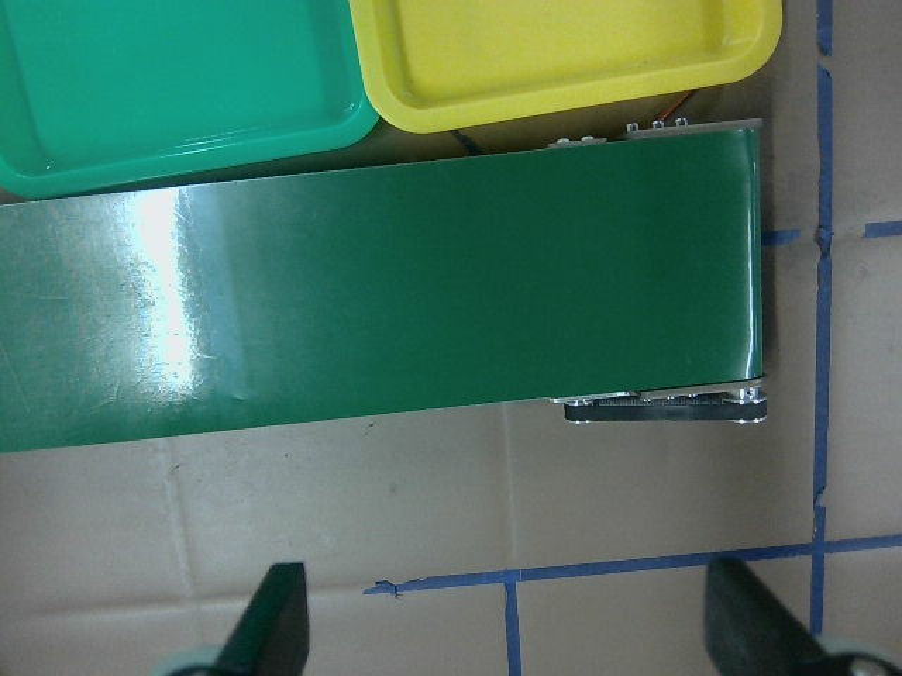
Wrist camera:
<question>Along the gripper's pointing direction, would the teal-green tray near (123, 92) lie beyond a 10 cm advance?
(A) No
(B) Yes</question>
<answer>B</answer>
<question>left or right of the gripper, the teal-green tray?
(A) right
(B) left</question>
<answer>B</answer>
<question>The teal-green tray: how far above or below the gripper axis, as the wrist camera sees it?
(A) up: 19.5 cm
(B) down: 19.5 cm</question>
<answer>A</answer>
